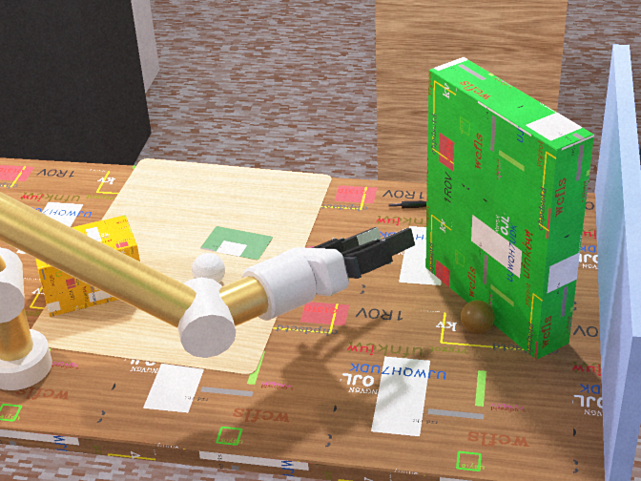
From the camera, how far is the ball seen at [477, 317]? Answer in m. 1.33
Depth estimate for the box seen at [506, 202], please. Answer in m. 1.25
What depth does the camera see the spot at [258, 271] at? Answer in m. 1.23
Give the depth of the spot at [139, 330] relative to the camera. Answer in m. 1.38
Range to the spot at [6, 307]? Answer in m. 1.24
